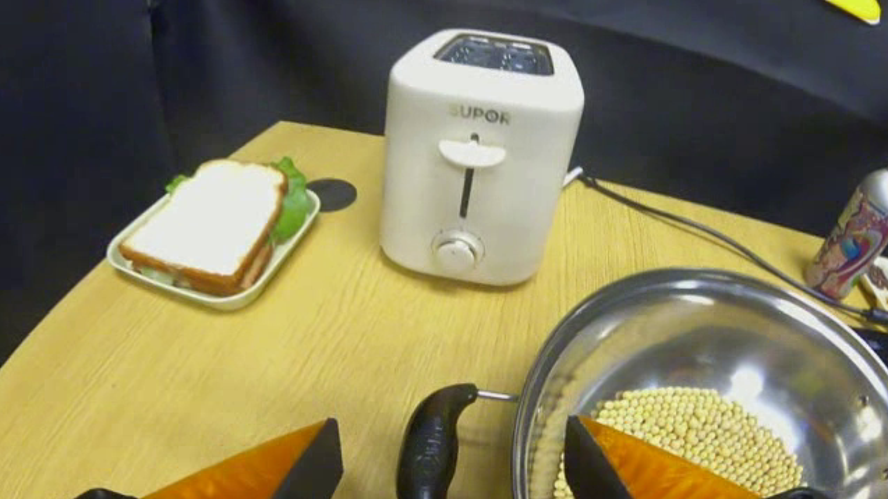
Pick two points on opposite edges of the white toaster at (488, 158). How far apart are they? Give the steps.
Physical size ≈ 10.7 cm
Edges: (386, 141), (566, 171)
Size in the image = √((566 - 386)² + (171 - 141)²) = 182 px
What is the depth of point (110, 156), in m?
0.443
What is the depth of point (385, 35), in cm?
49.4
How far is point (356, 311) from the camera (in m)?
0.274
